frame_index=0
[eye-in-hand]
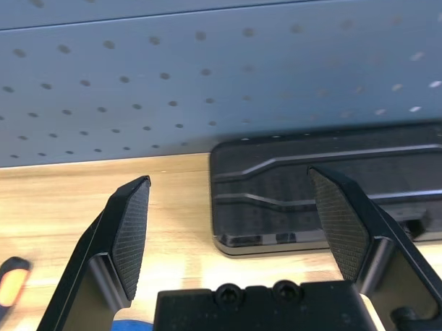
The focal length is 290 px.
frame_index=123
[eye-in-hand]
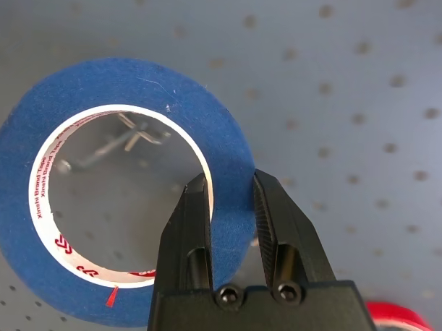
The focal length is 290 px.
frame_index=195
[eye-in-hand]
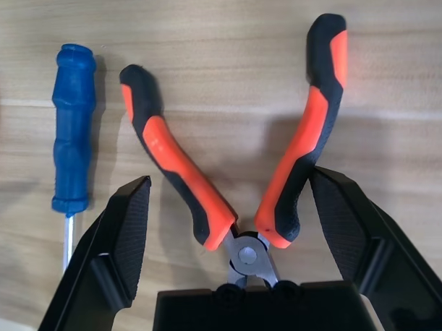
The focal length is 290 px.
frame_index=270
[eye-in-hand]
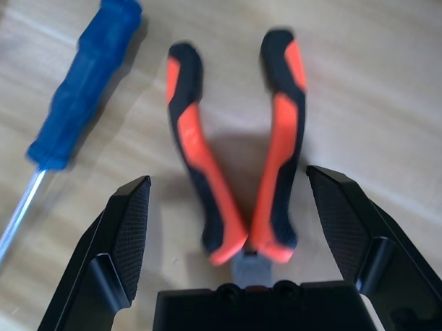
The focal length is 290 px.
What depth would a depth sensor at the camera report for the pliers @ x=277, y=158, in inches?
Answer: Estimated at 5.1 inches.
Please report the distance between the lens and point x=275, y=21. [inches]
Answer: Roughly 5.9 inches from the viewpoint.
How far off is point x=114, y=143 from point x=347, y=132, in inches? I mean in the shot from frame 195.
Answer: Just about 5.1 inches.
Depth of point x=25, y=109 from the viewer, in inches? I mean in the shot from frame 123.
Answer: Approximately 4.5 inches.
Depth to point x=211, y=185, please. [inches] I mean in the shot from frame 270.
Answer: Looks like 5.1 inches.
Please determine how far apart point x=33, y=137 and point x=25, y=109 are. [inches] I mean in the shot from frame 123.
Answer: About 0.5 inches, straight-line.
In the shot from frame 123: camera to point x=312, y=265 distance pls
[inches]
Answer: Its depth is about 3.0 inches.
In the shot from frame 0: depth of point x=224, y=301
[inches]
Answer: Approximately 2.5 inches.
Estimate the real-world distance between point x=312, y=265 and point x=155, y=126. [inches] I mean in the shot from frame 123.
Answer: My estimate is 6.0 inches.
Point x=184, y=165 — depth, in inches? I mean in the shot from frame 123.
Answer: I'd say 8.4 inches.
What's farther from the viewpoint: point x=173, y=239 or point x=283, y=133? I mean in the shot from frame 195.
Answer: Farther: point x=173, y=239
